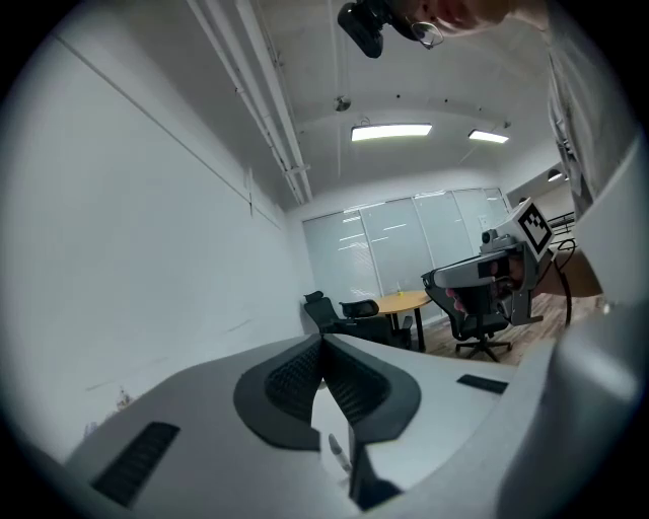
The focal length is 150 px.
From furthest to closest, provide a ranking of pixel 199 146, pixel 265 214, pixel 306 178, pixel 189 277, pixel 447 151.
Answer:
pixel 447 151, pixel 306 178, pixel 265 214, pixel 199 146, pixel 189 277

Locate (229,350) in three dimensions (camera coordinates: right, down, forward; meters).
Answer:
(-0.523, 0.508, 0.718)

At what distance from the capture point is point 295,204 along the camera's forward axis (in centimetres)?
279.5

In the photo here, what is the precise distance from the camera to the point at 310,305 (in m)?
2.301

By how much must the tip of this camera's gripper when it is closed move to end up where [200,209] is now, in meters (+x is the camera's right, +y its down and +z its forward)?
(-0.724, -0.359, 0.627)

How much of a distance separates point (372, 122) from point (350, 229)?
1921mm

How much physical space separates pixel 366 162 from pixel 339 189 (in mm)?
858

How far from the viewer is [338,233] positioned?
2.685 metres

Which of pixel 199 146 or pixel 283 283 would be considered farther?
pixel 283 283

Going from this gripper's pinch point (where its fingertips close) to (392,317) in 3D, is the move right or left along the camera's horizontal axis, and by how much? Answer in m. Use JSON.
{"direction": "right", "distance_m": 1.052}

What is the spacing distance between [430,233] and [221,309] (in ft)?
10.616

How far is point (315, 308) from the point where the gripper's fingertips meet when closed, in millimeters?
2293

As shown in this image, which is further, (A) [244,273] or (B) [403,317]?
(B) [403,317]

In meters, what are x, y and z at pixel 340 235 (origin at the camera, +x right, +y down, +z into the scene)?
(0.326, -0.452, 2.679)

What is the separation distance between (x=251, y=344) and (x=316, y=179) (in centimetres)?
290.0

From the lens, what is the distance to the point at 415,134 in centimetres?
155.7

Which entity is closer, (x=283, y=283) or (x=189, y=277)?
(x=189, y=277)

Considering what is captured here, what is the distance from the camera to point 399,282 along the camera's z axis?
8.168 feet

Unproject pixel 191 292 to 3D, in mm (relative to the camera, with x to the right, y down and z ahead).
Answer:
(-619, 149, 587)

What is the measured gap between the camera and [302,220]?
9.005ft

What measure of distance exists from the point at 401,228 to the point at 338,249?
4.024 ft

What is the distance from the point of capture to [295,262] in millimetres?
2656

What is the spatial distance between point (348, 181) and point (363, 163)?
557mm

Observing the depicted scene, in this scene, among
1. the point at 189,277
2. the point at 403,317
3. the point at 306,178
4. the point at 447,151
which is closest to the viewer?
the point at 189,277

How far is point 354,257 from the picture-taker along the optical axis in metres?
2.618

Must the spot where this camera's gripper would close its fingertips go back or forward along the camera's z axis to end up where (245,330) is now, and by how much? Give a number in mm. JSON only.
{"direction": "forward", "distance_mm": 814}

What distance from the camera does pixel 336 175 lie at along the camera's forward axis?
2773 mm
